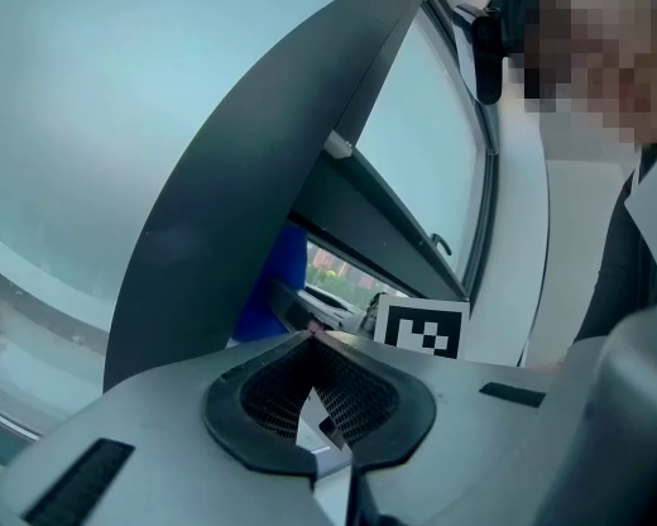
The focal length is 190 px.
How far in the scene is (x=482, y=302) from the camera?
2.306 ft

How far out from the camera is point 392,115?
31.9 cm

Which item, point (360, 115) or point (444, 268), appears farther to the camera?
point (444, 268)

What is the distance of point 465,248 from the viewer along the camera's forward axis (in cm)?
73.0

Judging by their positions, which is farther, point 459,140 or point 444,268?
point 459,140

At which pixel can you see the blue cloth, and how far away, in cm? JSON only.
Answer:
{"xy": [288, 256], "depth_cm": 20.5}

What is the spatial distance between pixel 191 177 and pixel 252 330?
169 mm

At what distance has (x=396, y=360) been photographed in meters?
0.080

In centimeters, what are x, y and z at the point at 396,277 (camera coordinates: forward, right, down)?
(32.9, 11.7, 2.6)

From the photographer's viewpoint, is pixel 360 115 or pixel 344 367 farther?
pixel 360 115

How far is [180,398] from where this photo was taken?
1.79 inches

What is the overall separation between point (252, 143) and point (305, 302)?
0.453 ft

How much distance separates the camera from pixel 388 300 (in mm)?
131

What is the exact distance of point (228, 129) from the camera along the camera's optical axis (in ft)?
0.285

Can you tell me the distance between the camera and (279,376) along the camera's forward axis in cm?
8.0

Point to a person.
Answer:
(608, 29)

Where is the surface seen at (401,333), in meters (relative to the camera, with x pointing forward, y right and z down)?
(0.126, 0.049, 0.048)

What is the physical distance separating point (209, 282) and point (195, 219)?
0.130 ft

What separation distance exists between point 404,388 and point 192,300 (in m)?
0.119
